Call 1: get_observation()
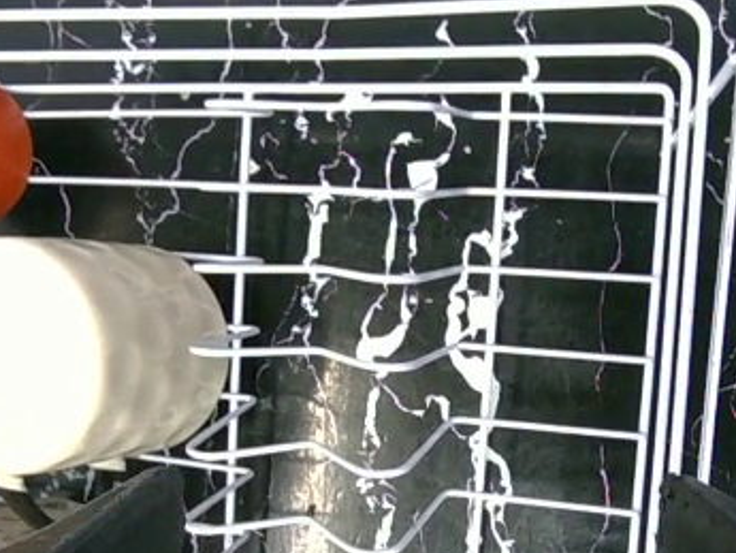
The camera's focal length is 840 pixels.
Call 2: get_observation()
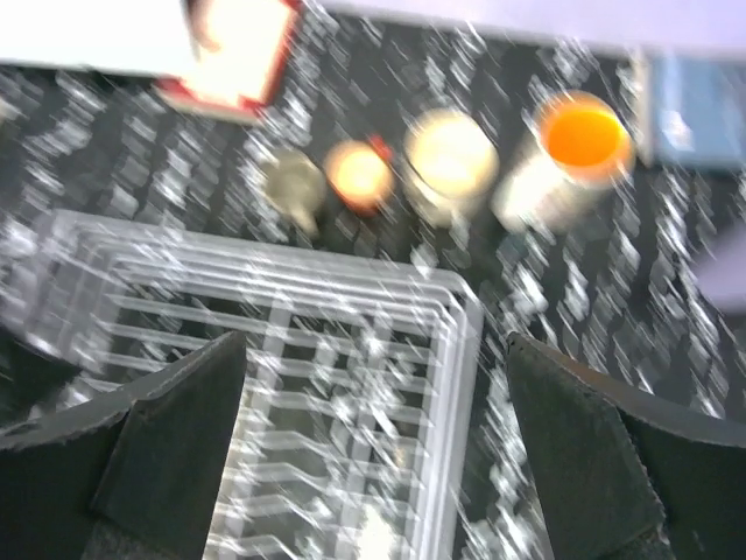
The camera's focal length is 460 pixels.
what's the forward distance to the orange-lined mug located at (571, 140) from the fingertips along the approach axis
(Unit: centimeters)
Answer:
31.2 cm.
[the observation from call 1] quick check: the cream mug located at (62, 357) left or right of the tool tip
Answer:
Left.
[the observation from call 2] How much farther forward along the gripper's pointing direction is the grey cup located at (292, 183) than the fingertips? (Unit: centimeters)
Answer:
33.6 cm.
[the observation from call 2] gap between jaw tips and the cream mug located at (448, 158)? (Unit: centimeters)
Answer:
37.4 cm.
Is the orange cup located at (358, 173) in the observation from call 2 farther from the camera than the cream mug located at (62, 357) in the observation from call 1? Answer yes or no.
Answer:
Yes.
